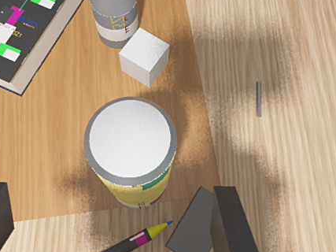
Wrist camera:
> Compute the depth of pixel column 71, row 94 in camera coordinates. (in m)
0.341
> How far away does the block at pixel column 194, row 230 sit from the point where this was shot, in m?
0.284
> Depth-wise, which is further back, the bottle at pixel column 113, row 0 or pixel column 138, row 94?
pixel column 138, row 94
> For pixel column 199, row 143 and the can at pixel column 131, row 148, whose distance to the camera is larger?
pixel column 199, row 143
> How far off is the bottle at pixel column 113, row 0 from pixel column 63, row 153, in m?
0.146
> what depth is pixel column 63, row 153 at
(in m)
0.321
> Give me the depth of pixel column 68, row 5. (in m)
0.354
